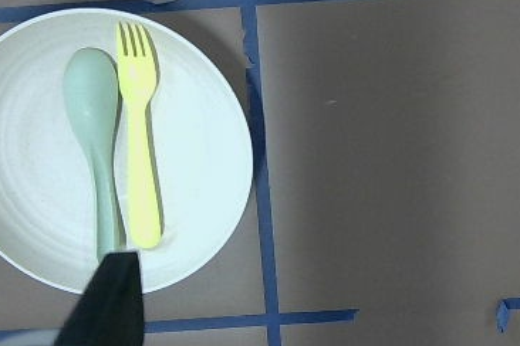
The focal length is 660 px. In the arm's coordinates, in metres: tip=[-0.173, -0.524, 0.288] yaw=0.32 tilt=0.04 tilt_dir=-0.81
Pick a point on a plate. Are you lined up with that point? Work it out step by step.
Plate: pixel (16, 158)
Where the gripper would land: (310, 60)
Gap right in the image ≈ -0.204 m
Gap up in the image ≈ -0.064 m
Image right, in the arm's axes = (cos(yaw), sin(yaw)) = (cos(0.32), sin(0.32)) = (0.949, 0.315)
Image up, in the arm's axes = (-sin(yaw), cos(yaw)) = (-0.315, 0.949)
Move = gap right · image right + gap up · image up = -0.204 · (0.949, 0.315) + (-0.064) · (-0.315, 0.949) = (-0.173, -0.125) m
Goal = tip + move = (-0.173, -0.524) + (-0.173, -0.125) = (-0.346, -0.649) m
Length of the move = √((-0.173)² + (-0.125)²) = 0.213 m
Lined up (within 0.02 m)? 0.213 ≥ 0.02, so no
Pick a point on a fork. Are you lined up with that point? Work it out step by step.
Fork: pixel (135, 58)
Where the gripper would land: (310, 60)
Gap right in the image ≈ -0.113 m
Gap up in the image ≈ 0.006 m
Image right, in the arm's axes = (cos(yaw), sin(yaw)) = (cos(0.32), sin(0.32)) = (0.949, 0.315)
Image up, in the arm's axes = (-sin(yaw), cos(yaw)) = (-0.315, 0.949)
Move = gap right · image right + gap up · image up = -0.113 · (0.949, 0.315) + 0.006 · (-0.315, 0.949) = (-0.109, -0.030) m
Goal = tip + move = (-0.173, -0.524) + (-0.109, -0.030) = (-0.282, -0.554) m
Length of the move = √((-0.109)² + (-0.030)²) = 0.113 m
Lined up (within 0.02 m)? 0.113 ≥ 0.02, so no
